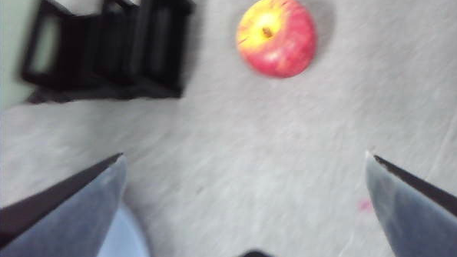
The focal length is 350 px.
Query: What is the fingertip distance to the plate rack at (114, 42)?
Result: ~32.5 cm.
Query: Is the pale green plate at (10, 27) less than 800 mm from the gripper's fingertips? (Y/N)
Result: Y.
